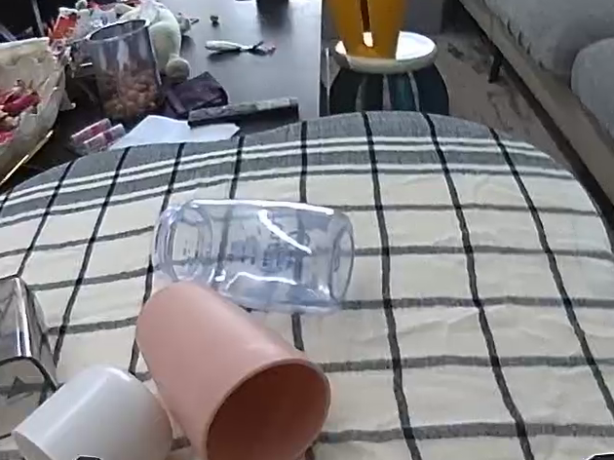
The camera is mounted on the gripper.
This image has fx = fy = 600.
Query: is a 1 inch opening between the fingers wide enough for the pink cup located at x=258, y=417?
(a) No
(b) Yes
Result: (a) No
Query: If the white cup located at x=106, y=417 were picked up and set down at the pink cup located at x=258, y=417, which way would it have moved across the image: left or right?
(a) left
(b) right
Result: (b) right
